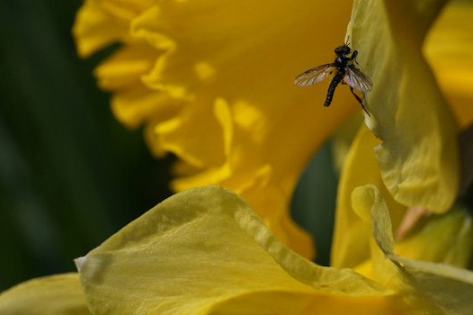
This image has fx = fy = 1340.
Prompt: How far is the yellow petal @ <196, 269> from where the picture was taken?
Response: about 145 mm

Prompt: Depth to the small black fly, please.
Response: about 153 mm

